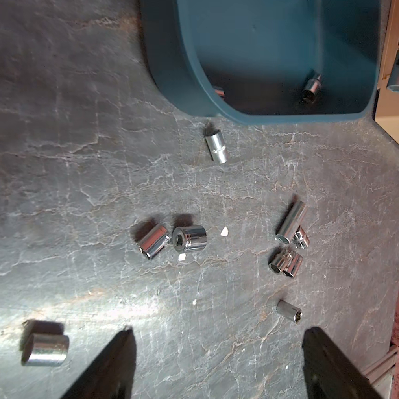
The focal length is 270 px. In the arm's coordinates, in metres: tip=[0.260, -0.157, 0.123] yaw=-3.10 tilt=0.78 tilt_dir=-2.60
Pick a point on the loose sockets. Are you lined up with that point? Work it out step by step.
Loose sockets: at (189, 239)
Spot straight below the gripper: (108, 254)
Offset right in the image ≈ 0.054 m
Offset up in the image ≈ 0.004 m
Image right, in the arm's axes = (cos(yaw), sin(yaw)) = (cos(-3.10), sin(-3.10)) = (-0.999, -0.042)
Image up, in the arm's axes = (-sin(yaw), cos(yaw)) = (0.042, -0.999)
Move = offset right × image right + offset up × image up = 0.054 × (-0.999, -0.042) + 0.004 × (0.042, -0.999) = (-0.054, -0.006) m
New position = tip + move = (0.260, -0.157) + (-0.054, -0.006) = (0.206, -0.163) m
Distance to move = √((-0.054)² + (-0.006)²) = 0.054 m
Lined up (within 0.02 m)? 0.054 ≥ 0.02, so no
